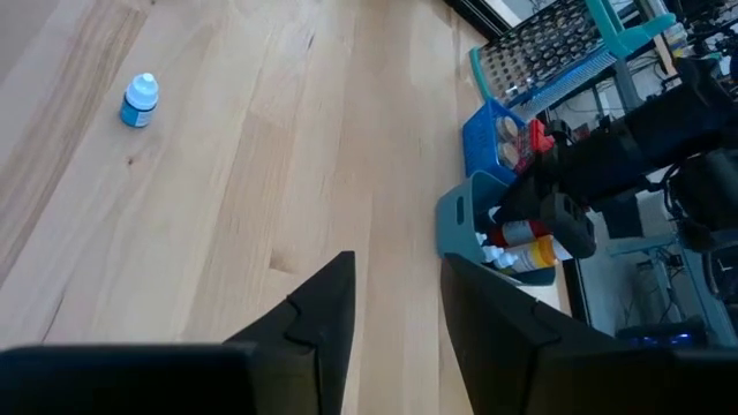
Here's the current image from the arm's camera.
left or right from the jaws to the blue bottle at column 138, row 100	Left
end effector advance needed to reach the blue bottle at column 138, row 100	15.0 centimeters
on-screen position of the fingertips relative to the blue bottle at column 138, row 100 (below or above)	Below
